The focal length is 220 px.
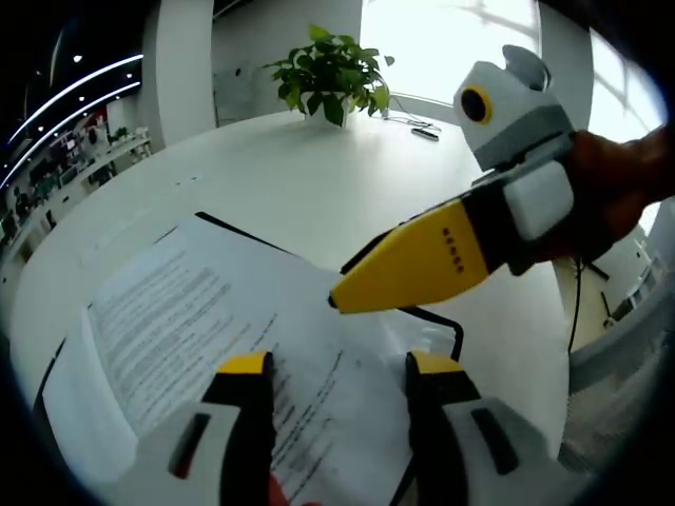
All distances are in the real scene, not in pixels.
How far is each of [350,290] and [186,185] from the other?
0.393 meters

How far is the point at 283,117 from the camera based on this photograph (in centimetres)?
87.9

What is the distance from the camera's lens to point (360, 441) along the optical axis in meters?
0.083

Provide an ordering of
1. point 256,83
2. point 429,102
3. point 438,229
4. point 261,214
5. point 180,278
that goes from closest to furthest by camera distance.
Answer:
point 438,229
point 180,278
point 261,214
point 429,102
point 256,83

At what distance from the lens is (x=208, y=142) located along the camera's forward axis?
0.567 m

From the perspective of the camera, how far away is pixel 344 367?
115 mm

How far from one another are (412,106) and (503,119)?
7.092 feet

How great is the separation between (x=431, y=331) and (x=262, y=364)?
0.354 ft

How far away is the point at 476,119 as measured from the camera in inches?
4.13

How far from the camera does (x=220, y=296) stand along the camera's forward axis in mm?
149

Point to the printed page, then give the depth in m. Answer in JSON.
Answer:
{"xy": [190, 317], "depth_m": 0.131}

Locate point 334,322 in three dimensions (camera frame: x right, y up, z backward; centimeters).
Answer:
(-0.4, -4.4, -13.8)

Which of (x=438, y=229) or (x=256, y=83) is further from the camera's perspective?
(x=256, y=83)

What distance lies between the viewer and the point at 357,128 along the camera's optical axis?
0.663 m

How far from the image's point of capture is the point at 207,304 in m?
0.143

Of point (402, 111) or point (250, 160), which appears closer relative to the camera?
point (250, 160)

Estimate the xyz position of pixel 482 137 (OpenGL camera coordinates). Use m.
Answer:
(0.094, 0.076, -0.110)

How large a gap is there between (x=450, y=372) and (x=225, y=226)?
0.804 ft
